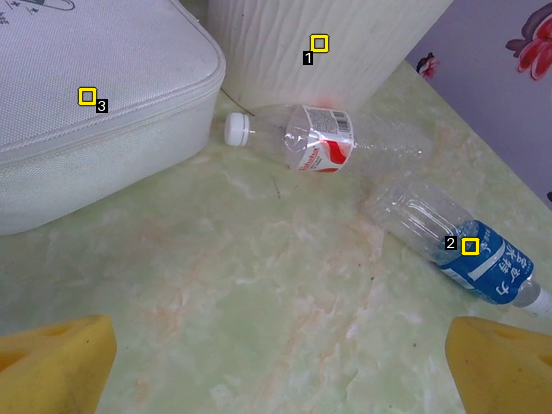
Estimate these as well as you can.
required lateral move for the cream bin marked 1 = Right.
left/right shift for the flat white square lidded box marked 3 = 5.2 in left.
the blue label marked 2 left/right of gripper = Right.
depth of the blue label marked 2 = 12.8 in.
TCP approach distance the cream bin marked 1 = 10.2 in.
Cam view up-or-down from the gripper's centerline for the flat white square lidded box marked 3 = Up.
